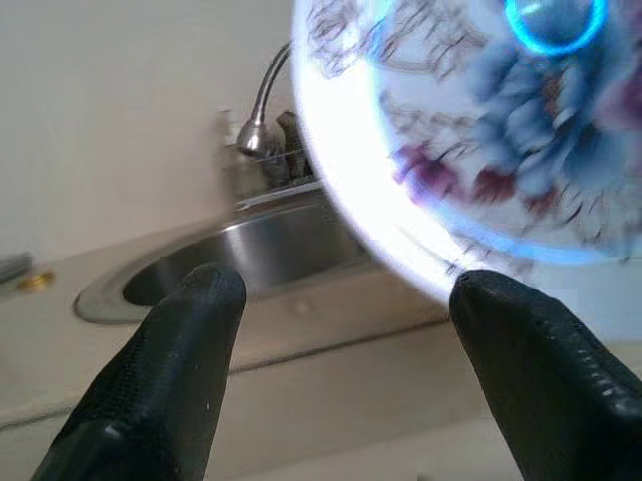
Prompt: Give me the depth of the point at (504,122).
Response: 14.9cm

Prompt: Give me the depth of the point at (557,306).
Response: 7.5cm

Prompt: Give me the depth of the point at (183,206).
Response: 82.9cm

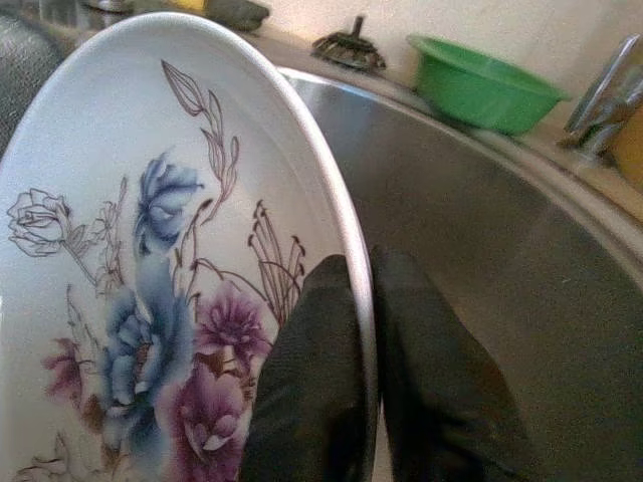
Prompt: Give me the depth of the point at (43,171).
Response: 16.4cm

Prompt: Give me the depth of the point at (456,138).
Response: 34.0cm

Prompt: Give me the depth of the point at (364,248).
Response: 8.2cm

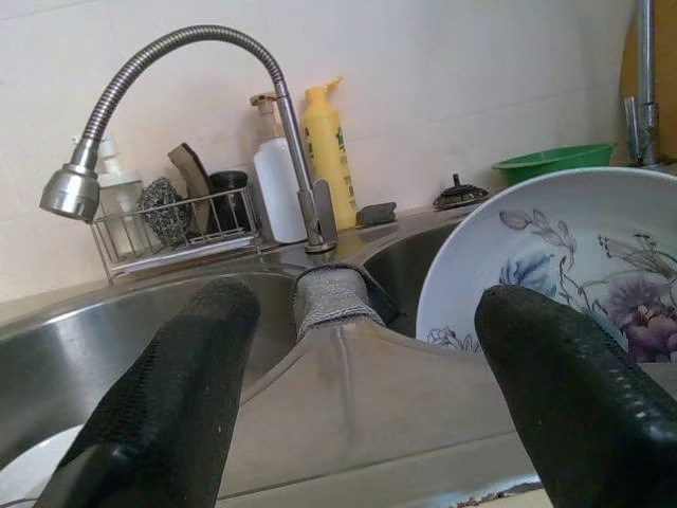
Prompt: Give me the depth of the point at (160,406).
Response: 6.0cm

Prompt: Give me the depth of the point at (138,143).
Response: 58.6cm

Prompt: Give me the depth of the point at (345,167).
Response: 58.2cm

